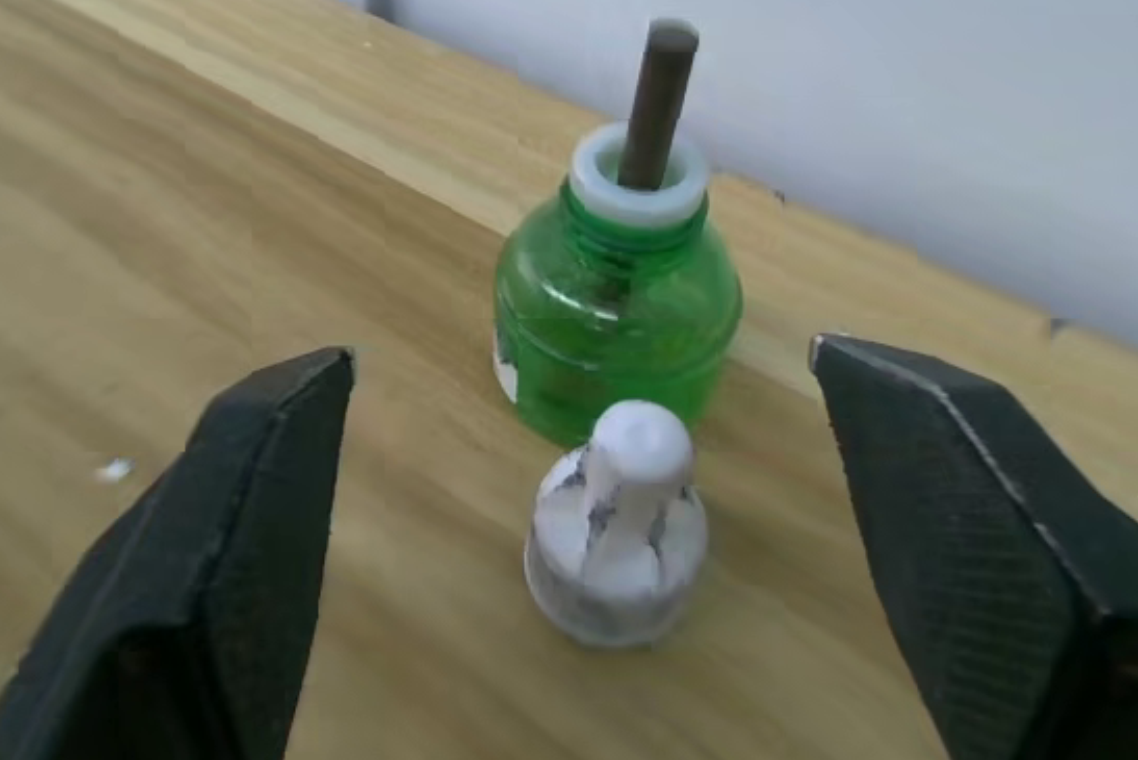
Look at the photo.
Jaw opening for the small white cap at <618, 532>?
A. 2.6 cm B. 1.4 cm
A
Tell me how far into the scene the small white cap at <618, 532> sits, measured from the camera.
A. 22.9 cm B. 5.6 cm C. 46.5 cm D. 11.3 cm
D
